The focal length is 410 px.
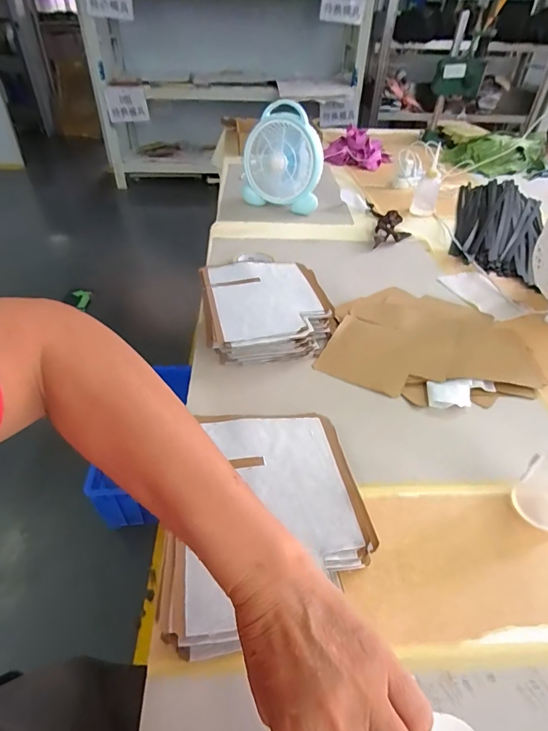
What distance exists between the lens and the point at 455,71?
1509 mm

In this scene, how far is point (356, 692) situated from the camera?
0.662ft

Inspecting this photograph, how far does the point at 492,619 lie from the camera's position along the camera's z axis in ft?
1.272

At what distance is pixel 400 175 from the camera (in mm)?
1299

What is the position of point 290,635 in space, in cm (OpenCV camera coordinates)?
(0.9, 14.9, 22.3)

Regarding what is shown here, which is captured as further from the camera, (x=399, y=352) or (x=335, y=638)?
(x=399, y=352)

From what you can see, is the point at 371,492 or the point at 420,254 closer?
the point at 371,492

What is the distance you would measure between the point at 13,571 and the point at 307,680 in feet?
3.849

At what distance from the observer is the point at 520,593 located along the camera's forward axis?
407mm

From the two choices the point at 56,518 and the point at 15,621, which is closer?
the point at 15,621

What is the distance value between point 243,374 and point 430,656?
1.351 feet

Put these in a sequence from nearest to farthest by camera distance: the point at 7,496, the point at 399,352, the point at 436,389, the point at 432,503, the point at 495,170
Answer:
the point at 432,503
the point at 436,389
the point at 399,352
the point at 7,496
the point at 495,170

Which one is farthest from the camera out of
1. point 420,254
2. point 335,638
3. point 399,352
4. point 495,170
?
point 495,170

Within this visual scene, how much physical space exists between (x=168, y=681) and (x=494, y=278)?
0.921 metres

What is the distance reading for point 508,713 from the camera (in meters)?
0.333

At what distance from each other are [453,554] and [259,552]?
0.937 ft

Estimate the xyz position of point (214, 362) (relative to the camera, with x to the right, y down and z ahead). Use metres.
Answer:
(-0.094, -0.005, 0.643)

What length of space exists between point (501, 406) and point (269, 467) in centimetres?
37.0

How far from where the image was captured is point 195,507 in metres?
0.252

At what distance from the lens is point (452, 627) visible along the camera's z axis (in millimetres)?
380

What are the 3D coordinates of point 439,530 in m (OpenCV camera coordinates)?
(0.185, 0.184, 0.455)

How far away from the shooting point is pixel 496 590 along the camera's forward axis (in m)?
0.407

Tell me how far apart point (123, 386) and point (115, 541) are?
44.37 inches
